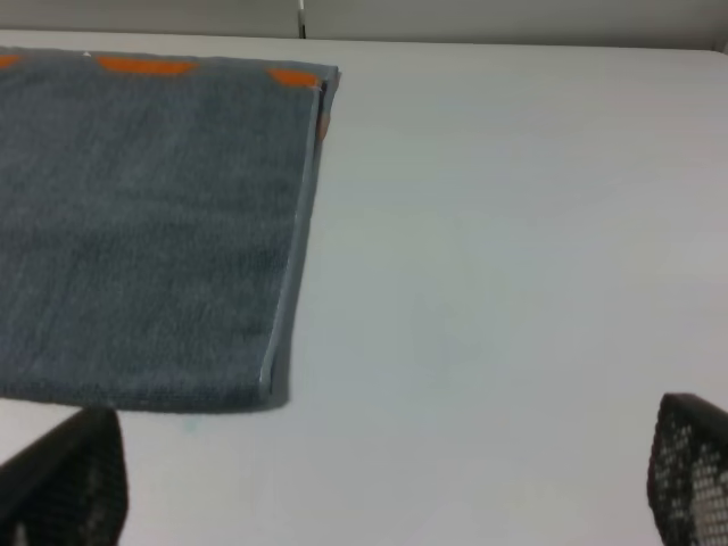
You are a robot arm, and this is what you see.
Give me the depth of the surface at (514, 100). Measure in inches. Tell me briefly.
23.4 inches, roughly.
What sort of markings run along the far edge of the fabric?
Orange patches
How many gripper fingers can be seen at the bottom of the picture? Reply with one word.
Two
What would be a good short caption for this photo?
Folded cloth on a white table
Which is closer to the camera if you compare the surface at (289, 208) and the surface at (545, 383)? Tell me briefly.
Going with the surface at (545, 383).
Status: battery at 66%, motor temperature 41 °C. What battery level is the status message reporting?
The battery is at 66%.
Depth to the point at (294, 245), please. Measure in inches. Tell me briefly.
19.0 inches or so.
